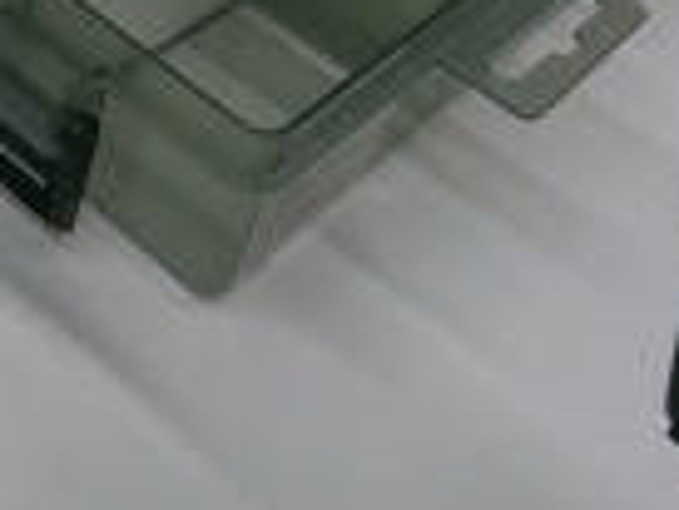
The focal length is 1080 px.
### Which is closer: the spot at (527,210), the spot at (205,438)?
spot at (205,438)

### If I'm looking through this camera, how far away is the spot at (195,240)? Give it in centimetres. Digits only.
16.7

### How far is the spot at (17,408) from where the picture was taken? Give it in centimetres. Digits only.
15.6

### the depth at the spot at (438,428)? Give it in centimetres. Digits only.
17.6

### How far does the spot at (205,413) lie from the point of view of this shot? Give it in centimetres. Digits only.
16.5

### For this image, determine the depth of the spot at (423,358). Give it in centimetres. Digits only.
18.3

